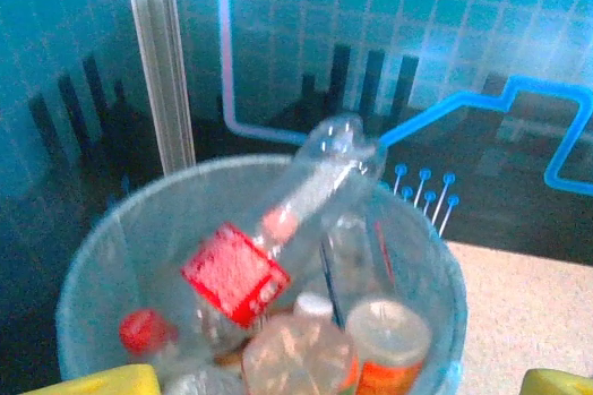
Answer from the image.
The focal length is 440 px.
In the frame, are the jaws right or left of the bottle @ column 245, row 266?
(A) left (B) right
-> B
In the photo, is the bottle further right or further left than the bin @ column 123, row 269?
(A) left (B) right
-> B
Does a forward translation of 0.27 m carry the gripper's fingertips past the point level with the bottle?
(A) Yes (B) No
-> A
